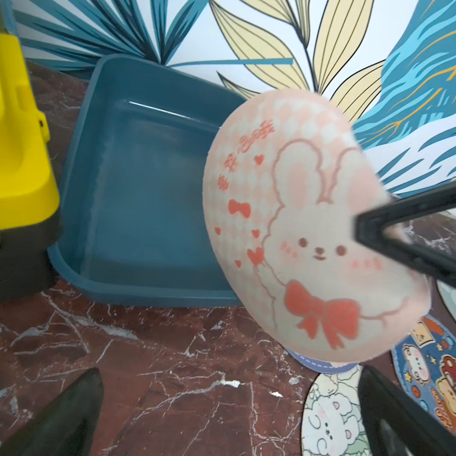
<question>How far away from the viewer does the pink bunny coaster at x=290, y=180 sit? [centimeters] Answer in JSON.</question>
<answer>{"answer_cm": 16.6}</answer>
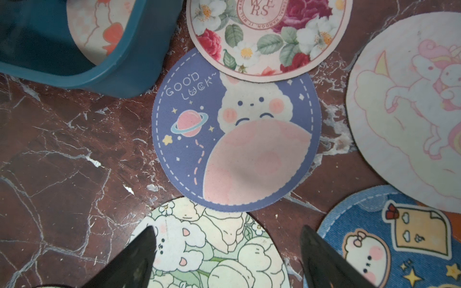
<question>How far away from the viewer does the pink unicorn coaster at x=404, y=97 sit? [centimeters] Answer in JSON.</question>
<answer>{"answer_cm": 15.8}</answer>
